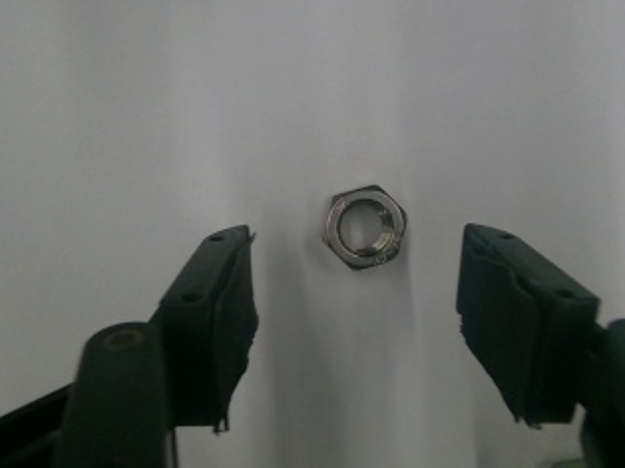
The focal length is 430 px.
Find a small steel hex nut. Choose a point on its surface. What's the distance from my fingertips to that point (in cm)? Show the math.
Where the fingertips would meet: at (351, 262), depth ≈ 11.2 cm
Small steel hex nut: at (363, 257), depth ≈ 11.1 cm
Forward = object depth - fingertip depth = 11.1 - 11.2 = -0.1 cm
Right of the fingertips ≈ 0.3 cm
Down from the fingertips ≈ -0.1 cm
Distance = sqrt(forward^2 + right^2 + down^2) = sqrt((-0.1)^2 + 0.3^2 + (-0.1)^2) = 0.3 cm
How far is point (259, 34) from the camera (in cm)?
11.6
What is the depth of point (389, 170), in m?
0.120
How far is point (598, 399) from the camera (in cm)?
6.3
